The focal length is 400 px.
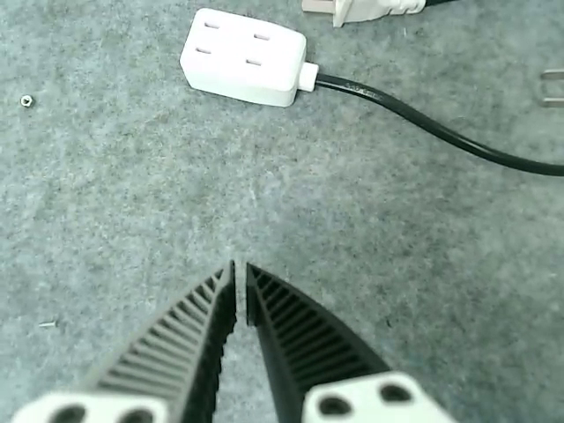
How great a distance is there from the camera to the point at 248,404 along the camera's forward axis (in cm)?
17.5

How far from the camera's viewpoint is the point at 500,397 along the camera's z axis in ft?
0.57

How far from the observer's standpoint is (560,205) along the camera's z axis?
178 mm

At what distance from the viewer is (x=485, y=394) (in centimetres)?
17.5

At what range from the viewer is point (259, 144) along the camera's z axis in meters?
0.19
